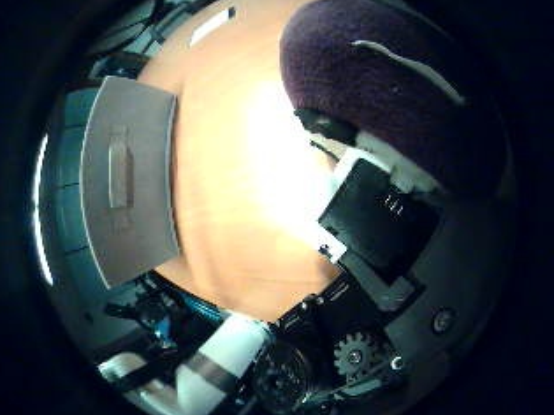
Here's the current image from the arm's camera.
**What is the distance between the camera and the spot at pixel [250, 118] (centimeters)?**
The spot at pixel [250, 118] sits about 12 cm away.

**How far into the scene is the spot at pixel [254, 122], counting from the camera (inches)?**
I'd say 5 in.

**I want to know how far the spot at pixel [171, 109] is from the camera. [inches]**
I'd say 6 in.

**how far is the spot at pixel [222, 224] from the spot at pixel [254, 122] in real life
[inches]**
Best guess: 5 in.

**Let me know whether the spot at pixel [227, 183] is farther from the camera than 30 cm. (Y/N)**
N.

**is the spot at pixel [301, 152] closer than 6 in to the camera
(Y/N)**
Y.

